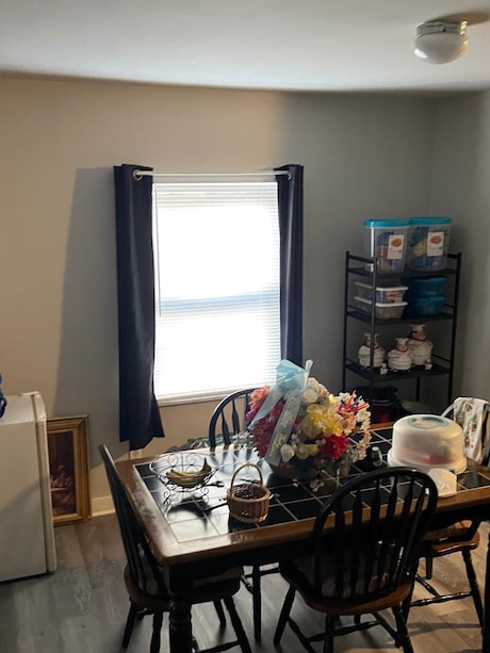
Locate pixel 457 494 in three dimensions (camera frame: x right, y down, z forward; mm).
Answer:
(769, 609, 2451)

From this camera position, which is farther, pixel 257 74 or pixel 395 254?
pixel 395 254

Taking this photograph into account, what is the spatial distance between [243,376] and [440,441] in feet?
5.74

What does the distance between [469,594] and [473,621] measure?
0.16 meters

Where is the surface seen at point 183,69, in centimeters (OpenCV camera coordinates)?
(-27, -115, 307)

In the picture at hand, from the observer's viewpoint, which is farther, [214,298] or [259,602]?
[214,298]

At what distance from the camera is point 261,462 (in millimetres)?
2749

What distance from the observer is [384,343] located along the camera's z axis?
14.3 ft

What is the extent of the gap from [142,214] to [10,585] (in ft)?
6.32

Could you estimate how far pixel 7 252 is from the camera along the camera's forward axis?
347 cm

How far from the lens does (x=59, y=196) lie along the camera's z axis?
3.52m

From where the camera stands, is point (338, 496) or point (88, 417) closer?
point (338, 496)

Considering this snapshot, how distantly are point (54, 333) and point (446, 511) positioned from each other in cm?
220

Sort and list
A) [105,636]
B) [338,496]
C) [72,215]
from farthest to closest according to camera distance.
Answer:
[72,215]
[105,636]
[338,496]

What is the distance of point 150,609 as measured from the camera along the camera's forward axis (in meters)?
2.38

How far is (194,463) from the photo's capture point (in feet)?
9.06

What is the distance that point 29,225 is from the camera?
11.4 ft

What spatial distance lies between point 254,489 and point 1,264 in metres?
1.90

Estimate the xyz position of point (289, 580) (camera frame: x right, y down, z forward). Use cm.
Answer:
(16, 93, 247)

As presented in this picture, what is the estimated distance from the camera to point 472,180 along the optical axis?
3.99m

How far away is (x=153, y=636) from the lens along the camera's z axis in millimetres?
2421

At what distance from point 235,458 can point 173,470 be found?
292 millimetres

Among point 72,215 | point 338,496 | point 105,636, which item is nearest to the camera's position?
point 338,496
